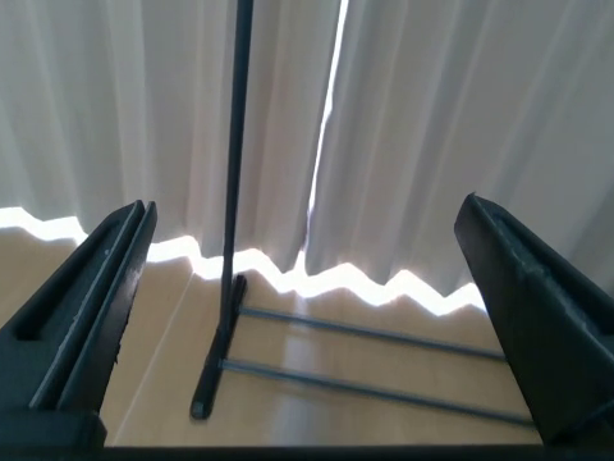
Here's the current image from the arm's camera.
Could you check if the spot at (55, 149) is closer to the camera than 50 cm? No
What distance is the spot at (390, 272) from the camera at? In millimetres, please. Roughly 1083 mm
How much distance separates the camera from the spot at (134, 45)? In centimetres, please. Roughly 81.5 cm
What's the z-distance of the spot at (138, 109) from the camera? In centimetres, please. Roughly 89.7 cm
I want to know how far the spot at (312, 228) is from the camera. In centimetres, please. Roughly 102.5 cm
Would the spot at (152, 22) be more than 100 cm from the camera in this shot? No
